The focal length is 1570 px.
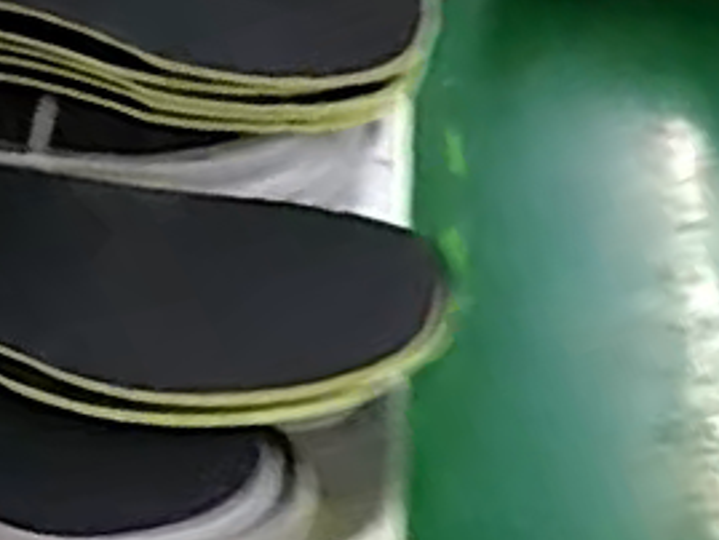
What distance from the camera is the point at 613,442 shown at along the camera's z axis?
26.23 inches

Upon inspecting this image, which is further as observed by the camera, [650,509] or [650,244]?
[650,244]

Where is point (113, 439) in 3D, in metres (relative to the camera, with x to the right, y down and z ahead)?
(-0.090, 0.063, 0.592)

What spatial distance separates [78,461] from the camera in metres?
0.591

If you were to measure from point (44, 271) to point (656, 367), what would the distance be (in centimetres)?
26.5

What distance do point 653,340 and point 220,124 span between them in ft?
0.691

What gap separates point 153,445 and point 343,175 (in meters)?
0.143

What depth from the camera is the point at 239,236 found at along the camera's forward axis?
657 mm

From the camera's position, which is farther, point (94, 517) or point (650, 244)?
point (650, 244)

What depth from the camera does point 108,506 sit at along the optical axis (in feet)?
1.901

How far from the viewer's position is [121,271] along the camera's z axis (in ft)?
2.210

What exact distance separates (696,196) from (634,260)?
0.054m

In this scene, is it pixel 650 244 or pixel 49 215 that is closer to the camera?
pixel 49 215

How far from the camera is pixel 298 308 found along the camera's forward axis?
0.681 metres

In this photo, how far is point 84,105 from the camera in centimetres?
65.9

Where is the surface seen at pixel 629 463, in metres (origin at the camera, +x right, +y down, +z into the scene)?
(0.114, 0.082, 0.659)

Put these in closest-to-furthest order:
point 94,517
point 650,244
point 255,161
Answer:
point 94,517
point 255,161
point 650,244

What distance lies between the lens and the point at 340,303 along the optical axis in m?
0.675

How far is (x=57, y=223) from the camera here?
658 millimetres

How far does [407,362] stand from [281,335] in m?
0.108

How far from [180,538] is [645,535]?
0.192 metres

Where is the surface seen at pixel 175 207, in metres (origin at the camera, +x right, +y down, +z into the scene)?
(-0.074, -0.025, 0.650)

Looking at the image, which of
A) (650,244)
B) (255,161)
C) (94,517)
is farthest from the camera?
(650,244)
